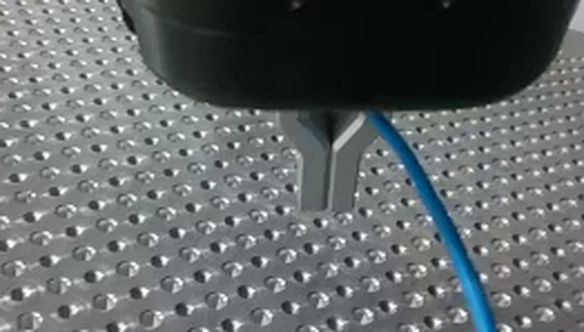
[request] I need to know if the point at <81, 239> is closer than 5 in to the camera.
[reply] no
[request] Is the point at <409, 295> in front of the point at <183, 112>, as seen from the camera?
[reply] yes
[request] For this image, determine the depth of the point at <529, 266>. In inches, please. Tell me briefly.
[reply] About 13.7 in.
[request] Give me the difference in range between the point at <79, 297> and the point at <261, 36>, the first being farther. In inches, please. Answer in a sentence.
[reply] I'd say 7.2 in.
